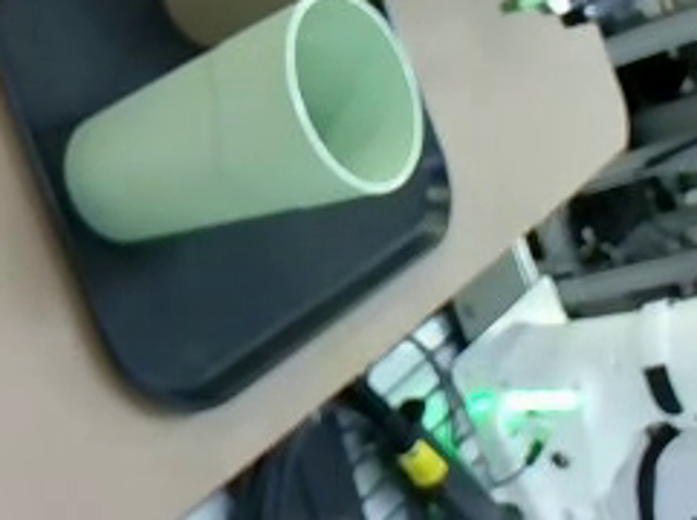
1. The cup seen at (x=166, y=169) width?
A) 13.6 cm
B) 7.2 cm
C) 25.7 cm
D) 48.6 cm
B
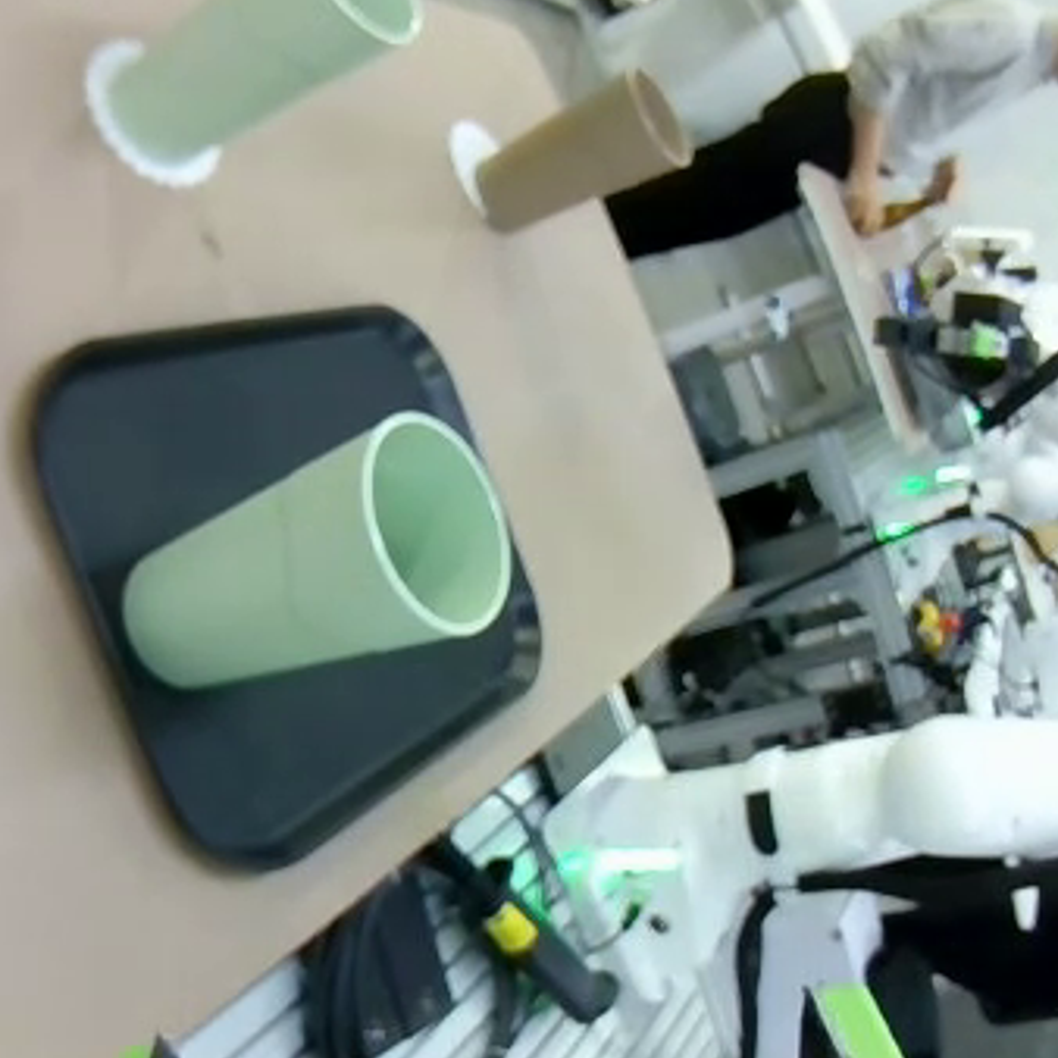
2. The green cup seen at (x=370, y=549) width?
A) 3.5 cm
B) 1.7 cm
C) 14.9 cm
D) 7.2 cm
D
